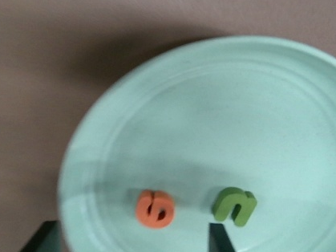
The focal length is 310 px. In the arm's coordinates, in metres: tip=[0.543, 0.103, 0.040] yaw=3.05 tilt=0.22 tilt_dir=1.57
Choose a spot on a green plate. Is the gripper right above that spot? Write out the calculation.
Green plate: pixel (315, 111)
Spot straight below the gripper: (138, 194)
Gap right in the picture ≈ 0.109 m
Gap up in the picture ≈ 0.053 m
Picture right, in the arm's axes = (cos(yaw), sin(yaw)) = (cos(3.05), sin(3.05)) = (-0.996, 0.091)
Picture up, in the arm's axes = (-sin(yaw), cos(yaw)) = (-0.091, -0.996)
Move = gap right × picture right + gap up × picture up = 0.109 × (-0.996, 0.091) + 0.053 × (-0.091, -0.996) = (-0.113, -0.043) m
New position = tip + move = (0.543, 0.103) + (-0.113, -0.043) = (0.430, 0.060) m
Length of the move = √((-0.113)² + (-0.043)²) = 0.121 m
Lined up (within 0.02 m)? 0.121 ≥ 0.02, so no
